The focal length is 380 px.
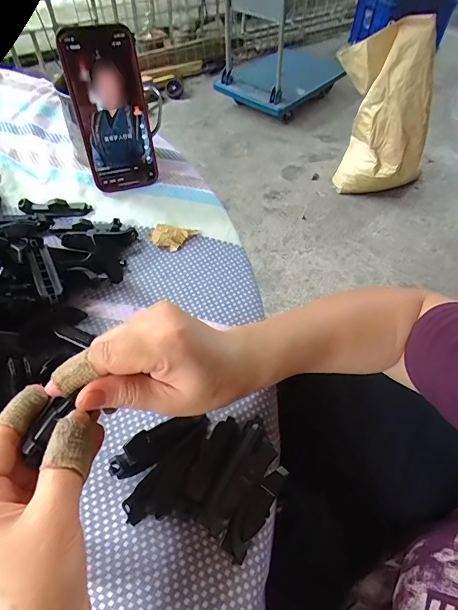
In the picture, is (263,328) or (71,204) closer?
(263,328)

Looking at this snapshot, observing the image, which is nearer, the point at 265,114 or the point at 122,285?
the point at 122,285

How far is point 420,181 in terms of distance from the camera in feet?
6.304

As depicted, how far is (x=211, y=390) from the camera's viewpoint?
0.740 ft

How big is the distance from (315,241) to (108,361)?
1476 millimetres

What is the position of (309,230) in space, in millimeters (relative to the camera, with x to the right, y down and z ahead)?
(349, -322, 1630)

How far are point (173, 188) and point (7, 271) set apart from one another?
22.5cm

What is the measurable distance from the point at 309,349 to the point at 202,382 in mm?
101

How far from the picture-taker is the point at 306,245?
158.4 cm

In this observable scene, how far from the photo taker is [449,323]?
0.978ft

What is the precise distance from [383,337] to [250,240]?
1324 mm

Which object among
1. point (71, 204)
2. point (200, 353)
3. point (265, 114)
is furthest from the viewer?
point (265, 114)

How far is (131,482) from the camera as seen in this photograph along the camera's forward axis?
0.866 ft

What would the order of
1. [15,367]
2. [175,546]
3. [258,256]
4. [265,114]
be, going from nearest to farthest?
[175,546] → [15,367] → [258,256] → [265,114]

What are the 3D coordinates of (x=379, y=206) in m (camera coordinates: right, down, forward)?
(0.688, -0.450, 1.729)

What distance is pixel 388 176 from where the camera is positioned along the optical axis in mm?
1671

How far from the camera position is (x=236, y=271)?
38.9 cm

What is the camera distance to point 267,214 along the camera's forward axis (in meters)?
1.713

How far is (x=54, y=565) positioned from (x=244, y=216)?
1653 millimetres

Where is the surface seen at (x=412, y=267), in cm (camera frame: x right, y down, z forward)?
(73.8, -15.1, 152.1)

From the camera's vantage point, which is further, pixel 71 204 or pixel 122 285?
pixel 71 204

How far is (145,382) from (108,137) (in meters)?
0.332

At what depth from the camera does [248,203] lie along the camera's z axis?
1757 millimetres
